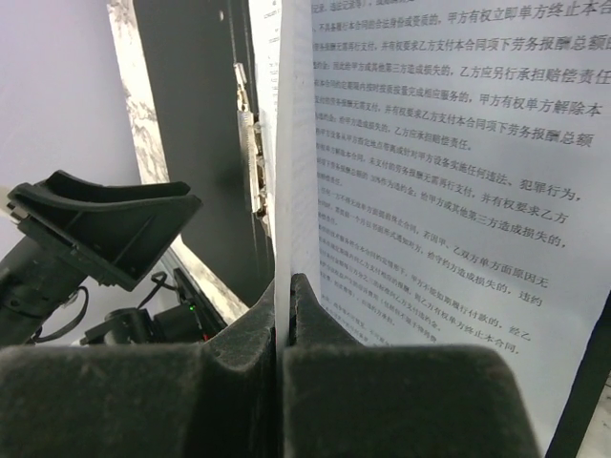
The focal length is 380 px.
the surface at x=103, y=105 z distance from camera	61.0cm.
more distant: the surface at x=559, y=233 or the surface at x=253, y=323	The surface at x=559, y=233.
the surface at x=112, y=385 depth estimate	3.2cm.
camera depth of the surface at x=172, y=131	43.5cm.
